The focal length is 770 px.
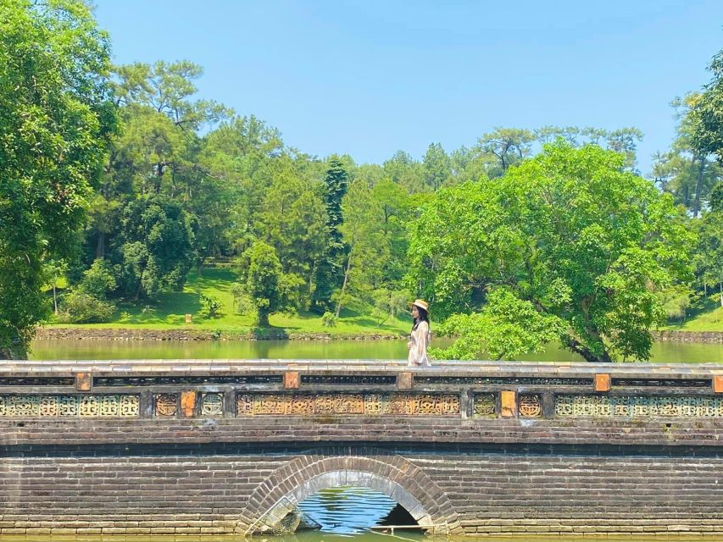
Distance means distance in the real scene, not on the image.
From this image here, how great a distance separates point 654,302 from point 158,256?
137ft

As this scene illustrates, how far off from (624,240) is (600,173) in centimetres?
174

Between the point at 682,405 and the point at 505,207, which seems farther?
the point at 505,207

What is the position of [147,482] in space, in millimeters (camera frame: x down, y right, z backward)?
(2607, -2644, -9438)

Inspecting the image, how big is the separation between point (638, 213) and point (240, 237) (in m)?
48.3

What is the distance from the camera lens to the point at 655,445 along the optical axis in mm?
9703

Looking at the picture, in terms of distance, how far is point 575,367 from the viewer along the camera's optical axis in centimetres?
1016

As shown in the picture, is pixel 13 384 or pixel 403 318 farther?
pixel 403 318

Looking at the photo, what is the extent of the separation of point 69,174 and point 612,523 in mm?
12539

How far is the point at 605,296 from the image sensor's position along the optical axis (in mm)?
18703

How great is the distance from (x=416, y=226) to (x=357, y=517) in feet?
38.3

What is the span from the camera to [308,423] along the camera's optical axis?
9570 mm

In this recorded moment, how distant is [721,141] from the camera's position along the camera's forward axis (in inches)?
875

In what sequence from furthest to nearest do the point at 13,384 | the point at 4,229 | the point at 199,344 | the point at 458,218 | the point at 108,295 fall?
the point at 108,295, the point at 199,344, the point at 458,218, the point at 4,229, the point at 13,384

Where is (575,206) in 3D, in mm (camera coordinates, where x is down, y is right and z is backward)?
(-1604, 5305, -18938)

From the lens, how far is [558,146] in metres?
19.8

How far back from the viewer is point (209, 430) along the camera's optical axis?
9461 mm

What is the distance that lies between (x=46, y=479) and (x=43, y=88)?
972 centimetres

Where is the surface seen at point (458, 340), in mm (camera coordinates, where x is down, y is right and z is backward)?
(1667, 2352, -18469)

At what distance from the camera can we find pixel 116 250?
54.1 meters

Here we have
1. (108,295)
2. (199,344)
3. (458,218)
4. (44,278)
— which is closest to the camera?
(44,278)

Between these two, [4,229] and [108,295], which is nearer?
[4,229]

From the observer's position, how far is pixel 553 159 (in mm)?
19688
